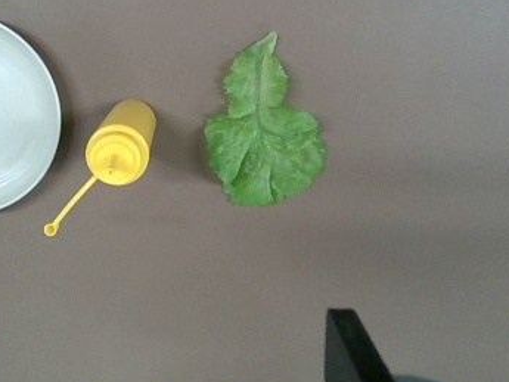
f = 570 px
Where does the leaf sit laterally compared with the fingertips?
7.6 cm to the right

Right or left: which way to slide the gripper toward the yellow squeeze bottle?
Left

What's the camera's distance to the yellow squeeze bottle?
42.1 cm

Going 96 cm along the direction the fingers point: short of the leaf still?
No

